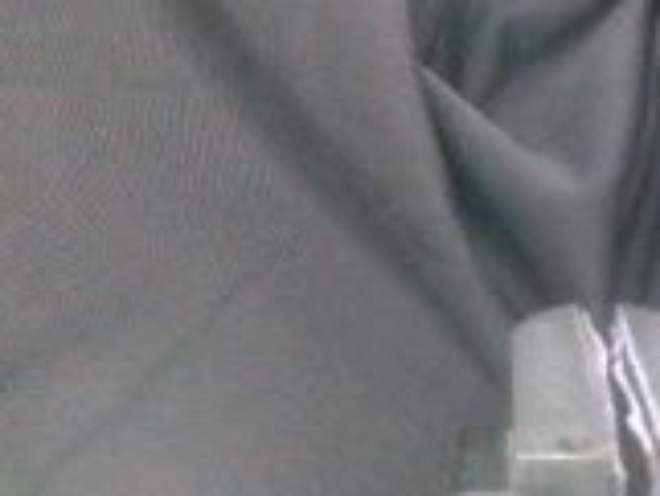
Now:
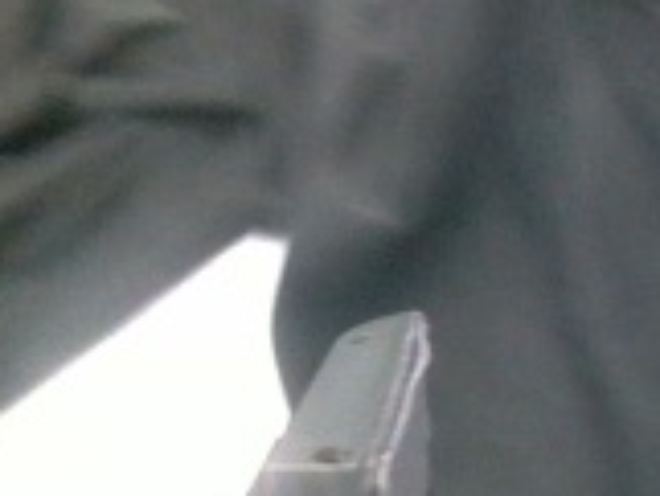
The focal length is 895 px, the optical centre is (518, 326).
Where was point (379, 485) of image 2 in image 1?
moved
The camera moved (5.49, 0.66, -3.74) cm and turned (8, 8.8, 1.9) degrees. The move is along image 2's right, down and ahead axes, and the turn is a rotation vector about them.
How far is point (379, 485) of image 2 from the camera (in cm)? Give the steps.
Same point in image 1: it moved, so can't triangulate
Depth ≈ 7.3 cm
